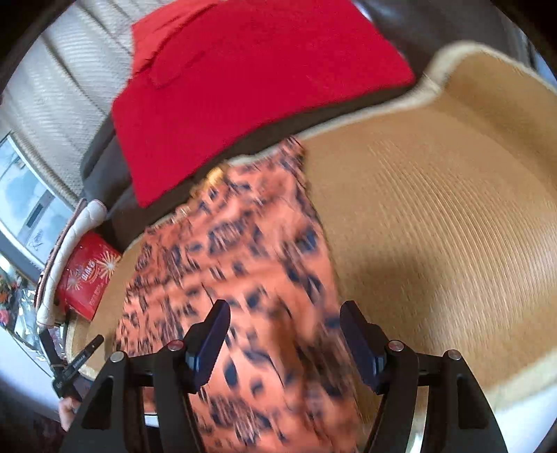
What's the range from the camera to the surface at (460,230)?
1: 0.138 metres 2: 0.065 metres 3: 0.292 metres
1
Not the pixel distance, the real one: how far is the surface at (194,342) from the surface at (112,208)?
1: 0.368 metres 2: 0.182 metres 3: 0.090 metres 4: 0.743 metres
4
Which has the larger depth value, the surface at (194,342) or the surface at (112,208)?
1: the surface at (112,208) 2: the surface at (194,342)
1
For my depth test, please say which of the surface at (199,176) and the surface at (355,407) is the farther object.
1: the surface at (355,407) 2: the surface at (199,176)
2
